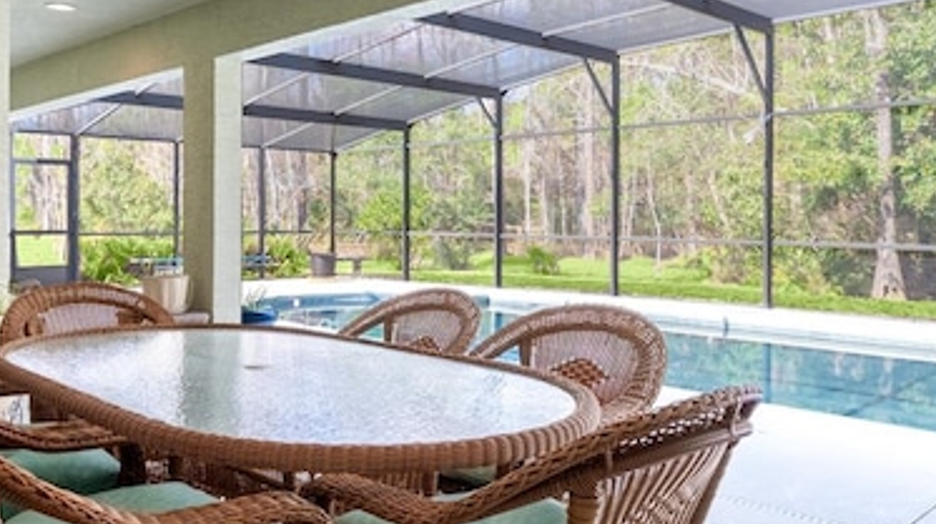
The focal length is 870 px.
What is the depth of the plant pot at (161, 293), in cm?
557.0
